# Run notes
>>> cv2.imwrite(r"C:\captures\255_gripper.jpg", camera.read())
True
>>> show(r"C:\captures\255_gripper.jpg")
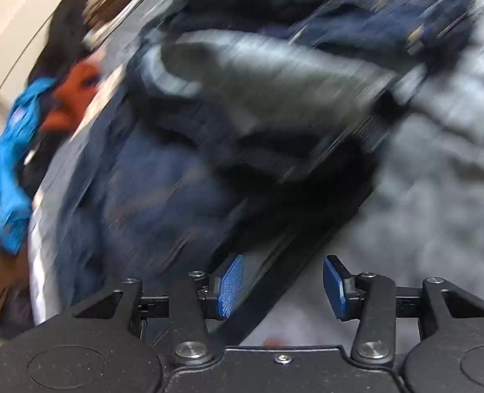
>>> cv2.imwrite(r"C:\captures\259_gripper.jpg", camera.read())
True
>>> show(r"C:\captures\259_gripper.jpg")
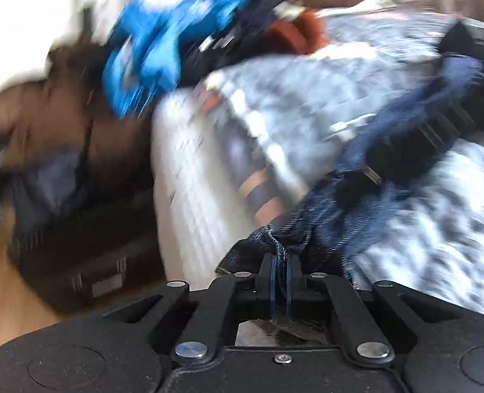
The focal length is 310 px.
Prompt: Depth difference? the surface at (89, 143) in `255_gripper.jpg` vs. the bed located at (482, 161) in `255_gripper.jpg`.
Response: 9.2 inches

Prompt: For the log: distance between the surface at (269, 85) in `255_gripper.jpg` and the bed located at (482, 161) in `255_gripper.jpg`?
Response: 6.9 inches

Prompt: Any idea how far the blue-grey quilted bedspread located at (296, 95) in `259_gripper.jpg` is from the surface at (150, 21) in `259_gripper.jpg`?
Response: 19.5 inches

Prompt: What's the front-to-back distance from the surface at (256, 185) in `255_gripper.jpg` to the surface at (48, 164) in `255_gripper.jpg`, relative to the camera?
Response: 20.2 inches

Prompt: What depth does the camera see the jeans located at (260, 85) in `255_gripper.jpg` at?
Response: 10.1 inches

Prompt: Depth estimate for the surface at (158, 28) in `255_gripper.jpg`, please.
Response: 19.3 inches

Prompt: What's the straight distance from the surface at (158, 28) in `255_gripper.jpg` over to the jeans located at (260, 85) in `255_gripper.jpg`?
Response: 13.9 inches

